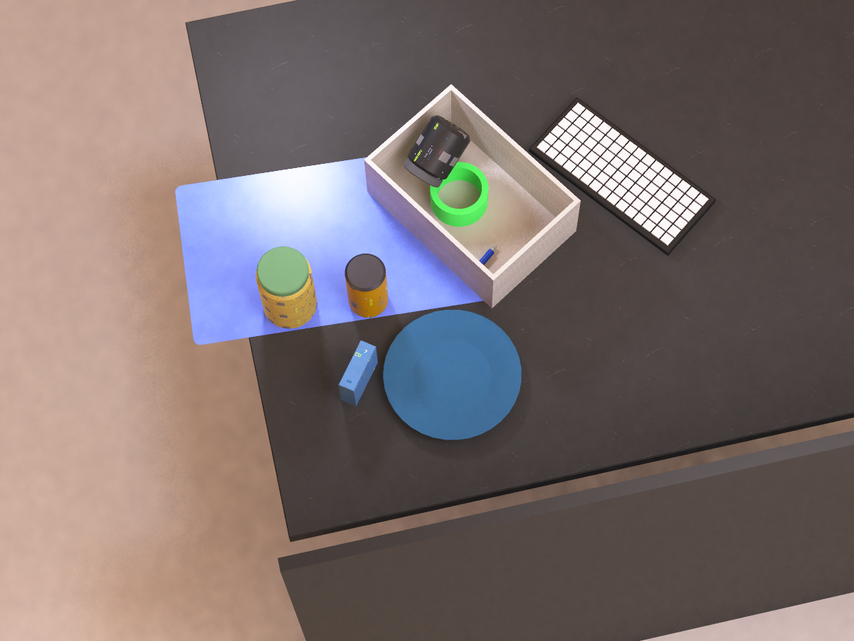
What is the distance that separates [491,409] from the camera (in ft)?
9.646

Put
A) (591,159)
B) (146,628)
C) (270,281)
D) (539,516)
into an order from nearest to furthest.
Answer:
(539,516) < (270,281) < (591,159) < (146,628)

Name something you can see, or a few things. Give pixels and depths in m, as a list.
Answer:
- plug [487, 255]: 3.037 m
- keyboard [622, 176]: 3.084 m

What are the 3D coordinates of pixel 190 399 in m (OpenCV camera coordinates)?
(-0.498, 0.165, 3.832)

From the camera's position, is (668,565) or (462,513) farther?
(462,513)

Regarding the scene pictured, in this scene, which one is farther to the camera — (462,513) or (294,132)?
(462,513)

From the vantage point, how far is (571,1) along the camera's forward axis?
322.9 cm

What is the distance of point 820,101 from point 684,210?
0.327 meters

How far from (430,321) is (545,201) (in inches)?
11.27

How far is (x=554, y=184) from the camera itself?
9.749 feet

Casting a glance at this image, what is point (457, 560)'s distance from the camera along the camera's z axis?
2.685 metres

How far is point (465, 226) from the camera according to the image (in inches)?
120.80

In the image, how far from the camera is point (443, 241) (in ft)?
9.716

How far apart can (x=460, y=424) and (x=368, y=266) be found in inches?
11.60

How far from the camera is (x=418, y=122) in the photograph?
3.027m

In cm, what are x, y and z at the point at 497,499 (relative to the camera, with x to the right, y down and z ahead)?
(14.5, 36.8, 374.3)

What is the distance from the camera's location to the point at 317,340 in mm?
3001

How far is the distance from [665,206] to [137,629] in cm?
140.3
